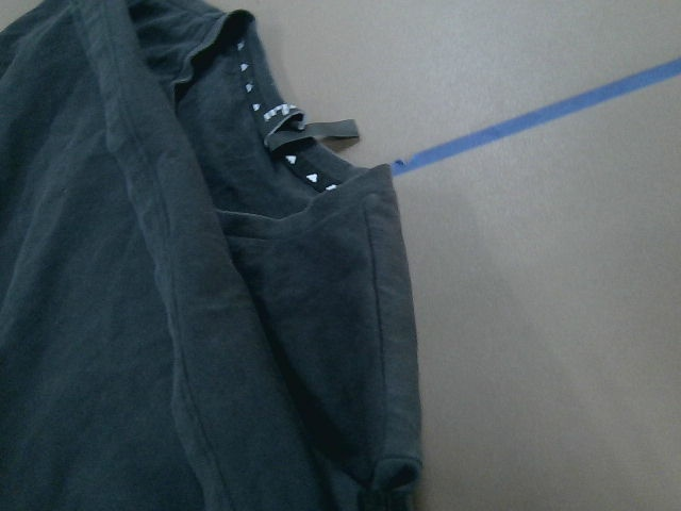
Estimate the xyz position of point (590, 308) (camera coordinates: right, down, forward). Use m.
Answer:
(0.114, 0.025, 0.225)

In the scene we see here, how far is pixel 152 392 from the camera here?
252mm

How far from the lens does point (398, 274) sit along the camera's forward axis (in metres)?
0.227

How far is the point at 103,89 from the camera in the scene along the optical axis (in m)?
0.315

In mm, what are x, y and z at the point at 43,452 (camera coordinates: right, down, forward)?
(-156, 104, 255)

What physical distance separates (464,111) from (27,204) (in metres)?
0.285

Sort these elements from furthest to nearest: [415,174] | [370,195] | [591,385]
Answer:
[415,174] → [370,195] → [591,385]

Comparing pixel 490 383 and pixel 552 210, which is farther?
pixel 552 210

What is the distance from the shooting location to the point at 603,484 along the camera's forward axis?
7.73 inches

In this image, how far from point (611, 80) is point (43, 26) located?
39.9 cm

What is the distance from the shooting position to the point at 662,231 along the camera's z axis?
0.232 m

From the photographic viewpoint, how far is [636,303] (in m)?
0.222

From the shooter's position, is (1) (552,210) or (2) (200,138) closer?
(1) (552,210)

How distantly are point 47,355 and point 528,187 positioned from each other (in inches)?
10.99

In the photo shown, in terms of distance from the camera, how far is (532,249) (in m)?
0.242

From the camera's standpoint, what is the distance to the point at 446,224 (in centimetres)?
25.9

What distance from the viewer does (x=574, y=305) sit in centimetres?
22.8

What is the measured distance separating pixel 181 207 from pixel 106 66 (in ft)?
0.456

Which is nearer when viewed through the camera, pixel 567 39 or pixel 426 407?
pixel 426 407

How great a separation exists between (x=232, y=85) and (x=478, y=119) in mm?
161

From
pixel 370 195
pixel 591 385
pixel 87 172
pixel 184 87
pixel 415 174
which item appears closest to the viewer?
pixel 591 385

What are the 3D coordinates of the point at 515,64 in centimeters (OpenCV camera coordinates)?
(10.3, -11.2, 29.1)

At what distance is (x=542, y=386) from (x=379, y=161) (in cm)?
14.7
